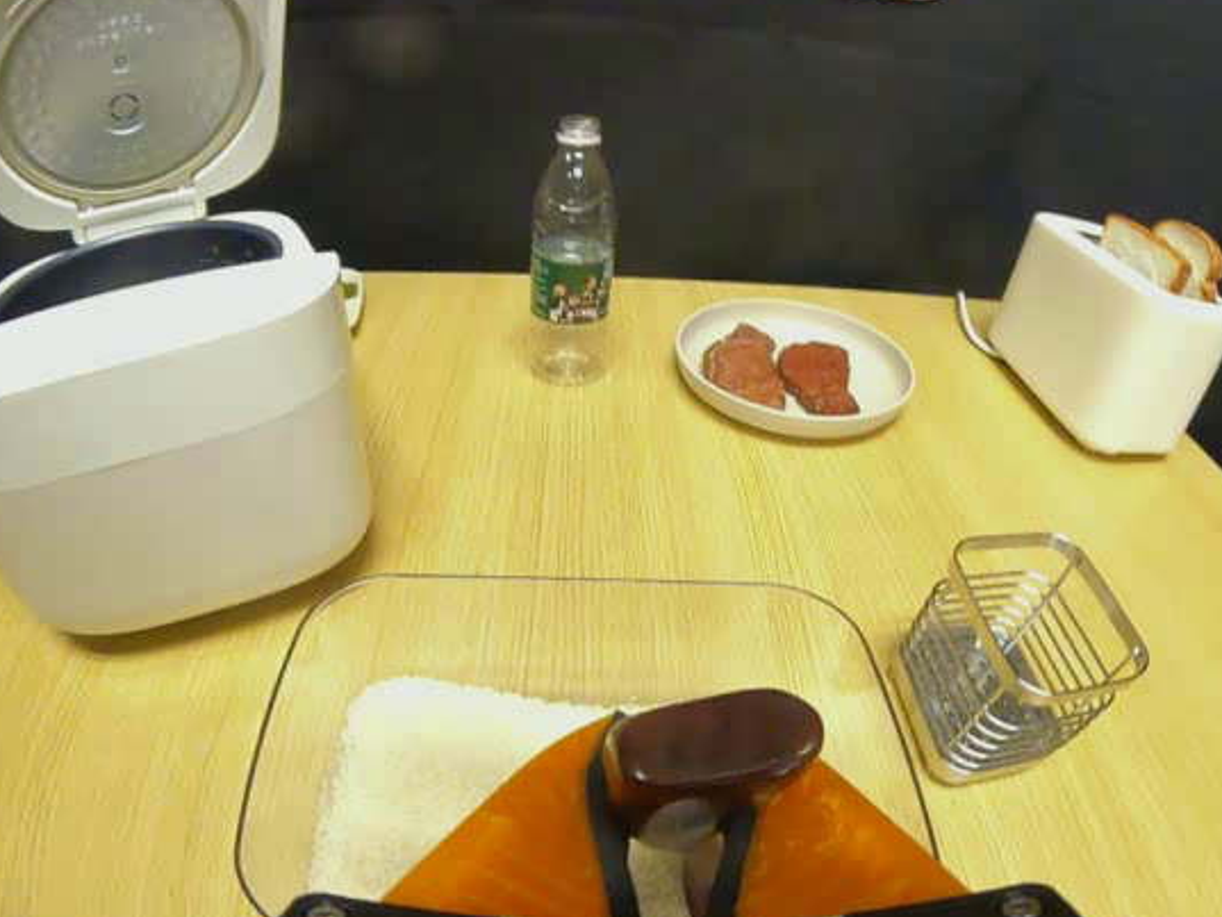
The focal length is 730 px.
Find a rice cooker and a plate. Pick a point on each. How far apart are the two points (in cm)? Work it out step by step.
Rice cooker: at (137, 435), depth ≈ 23.0 cm
Plate: at (795, 321), depth ≈ 65.1 cm
Difference in the image plane ≈ 34.0 cm
Depth difference = 65.1 - 23.0 = 42.1 cm
Total distance = √(difference in the image plane² + depth difference²) = √(34.0² + 42.1²) = 54.1 cm
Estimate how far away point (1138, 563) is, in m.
0.391
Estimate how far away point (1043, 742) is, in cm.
25.1
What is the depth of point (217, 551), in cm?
27.7
